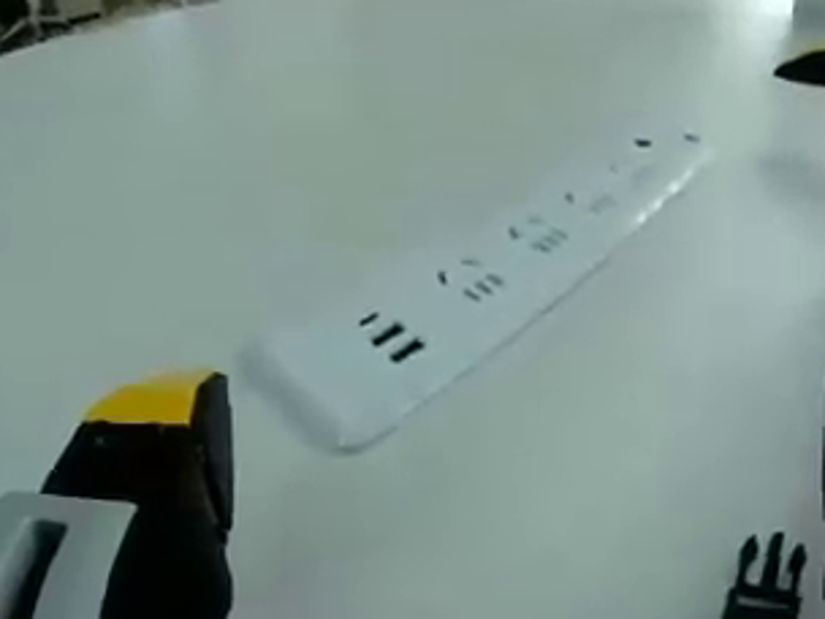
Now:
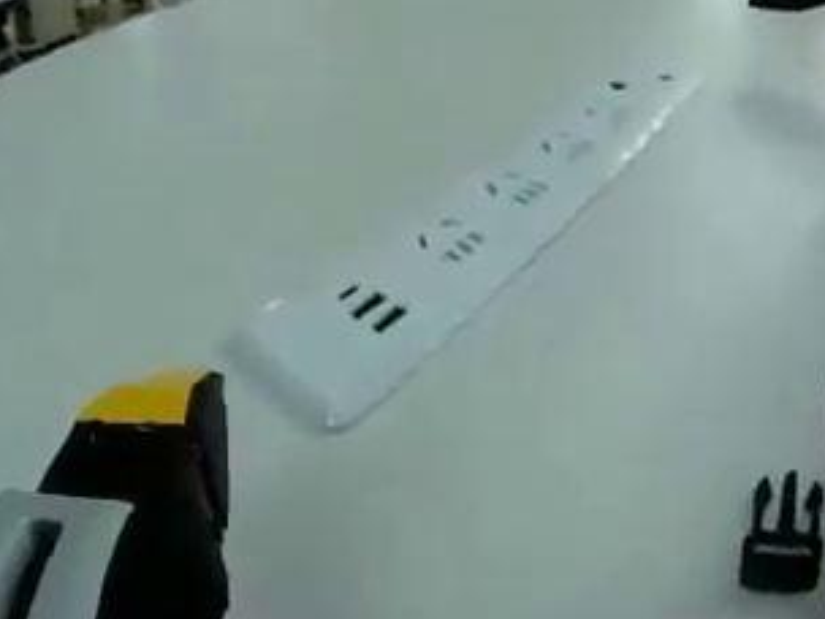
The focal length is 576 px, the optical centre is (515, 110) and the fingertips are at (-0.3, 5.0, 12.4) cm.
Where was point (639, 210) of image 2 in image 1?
[653, 269]
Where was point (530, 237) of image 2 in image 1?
[549, 285]
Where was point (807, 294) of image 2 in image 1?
[807, 365]
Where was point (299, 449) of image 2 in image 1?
[310, 466]
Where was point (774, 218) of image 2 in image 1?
[782, 289]
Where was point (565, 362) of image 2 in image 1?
[574, 409]
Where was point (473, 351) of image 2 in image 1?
[485, 390]
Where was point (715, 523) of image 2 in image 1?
[703, 573]
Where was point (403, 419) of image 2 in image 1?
[413, 447]
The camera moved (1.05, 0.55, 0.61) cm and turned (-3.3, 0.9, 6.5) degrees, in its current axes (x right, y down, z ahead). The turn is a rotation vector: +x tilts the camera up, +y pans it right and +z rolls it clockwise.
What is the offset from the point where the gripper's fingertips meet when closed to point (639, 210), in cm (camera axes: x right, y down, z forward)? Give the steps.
Same point in image 1: (653, 269)
Lens distortion: too large to triangulate
Estimated depth ≈ 22.8 cm
Right of the camera = (x - centre x) * depth / focal length = (639 - 515) * 22.8 / 576 = 4.9 cm
Down from the camera = (y - centre y) * depth / focal length = (210 - 110) * 22.8 / 576 = 4.0 cm
From the fingertips = (right, down, depth) - fingertips = (4.9, 4.0, 22.8) - (-0.3, 5.0, 12.4) = (5.2, -1.0, 10.4) cm
Between the fingers? no
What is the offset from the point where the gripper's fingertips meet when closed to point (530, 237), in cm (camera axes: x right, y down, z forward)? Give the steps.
Same point in image 1: (549, 285)
Lens distortion: small
With the camera's turn undone = (549, 285) rotated by (3.3, -0.9, -6.5) degrees = (557, 245)
Disparity in x = 557 - 530 = 27 px
Pixels from centre = 557 - 515 = 42 px
Depth = (focal length * move right - pixels from centre * move ahead) / disparity = (576 * 1.05 - 42 * 0.61) / 27 = (604.8 - 25.62) / 27 = 579.18 / 27 = 21.5 cm
Right of the camera = (x - centre x) * depth / focal length = (530 - 515) * 21.5 / 576 = 0.6 cm
Down from the camera = (y - centre y) * depth / focal length = (237 - 110) * 21.5 / 576 = 4.7 cm
From the fingertips = (right, down, depth) - fingertips = (0.6, 4.7, 21.5) - (-0.3, 5.0, 12.4) = (0.9, -0.3, 9.1) cm
Between the fingers? no
